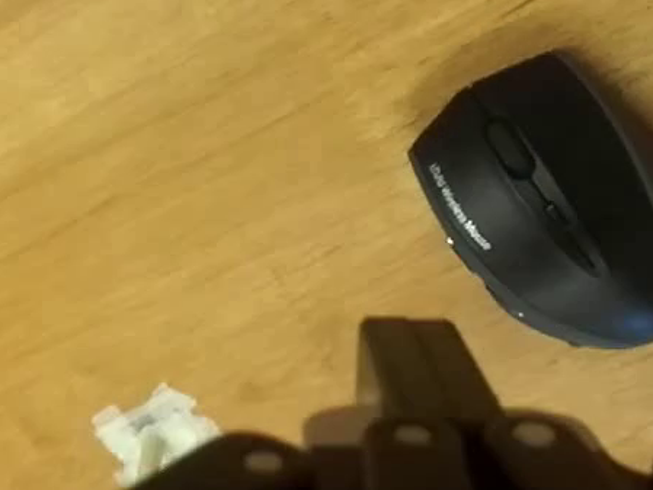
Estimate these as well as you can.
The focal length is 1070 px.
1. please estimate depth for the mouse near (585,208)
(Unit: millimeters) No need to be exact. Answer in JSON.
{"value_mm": 316}
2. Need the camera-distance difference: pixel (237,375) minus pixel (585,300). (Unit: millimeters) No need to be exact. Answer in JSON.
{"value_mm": 55}
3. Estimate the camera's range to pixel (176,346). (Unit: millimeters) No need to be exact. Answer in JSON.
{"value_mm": 378}
